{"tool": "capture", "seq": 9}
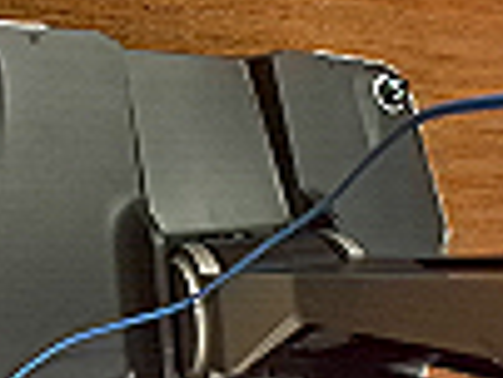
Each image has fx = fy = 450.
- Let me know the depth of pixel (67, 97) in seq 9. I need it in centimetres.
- 43.4 centimeters
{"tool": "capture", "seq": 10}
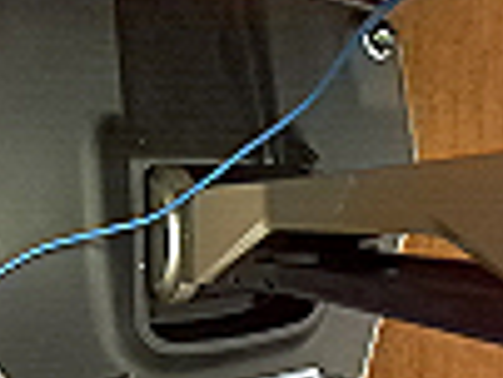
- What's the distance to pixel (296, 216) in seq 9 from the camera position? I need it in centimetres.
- 55.3 centimeters
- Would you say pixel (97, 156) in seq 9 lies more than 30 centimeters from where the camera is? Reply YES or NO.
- YES
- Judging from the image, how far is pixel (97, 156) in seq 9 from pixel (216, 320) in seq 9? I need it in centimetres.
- 20.3 centimeters
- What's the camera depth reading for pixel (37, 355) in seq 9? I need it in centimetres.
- 35.9 centimeters
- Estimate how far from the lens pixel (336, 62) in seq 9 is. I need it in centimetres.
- 63.8 centimeters
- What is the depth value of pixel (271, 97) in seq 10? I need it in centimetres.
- 54.8 centimeters
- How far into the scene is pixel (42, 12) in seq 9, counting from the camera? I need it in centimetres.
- 67.4 centimeters
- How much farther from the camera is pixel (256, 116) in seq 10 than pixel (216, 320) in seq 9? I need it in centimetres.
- 21.2 centimeters
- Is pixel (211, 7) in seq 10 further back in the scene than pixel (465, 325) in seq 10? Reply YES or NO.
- YES
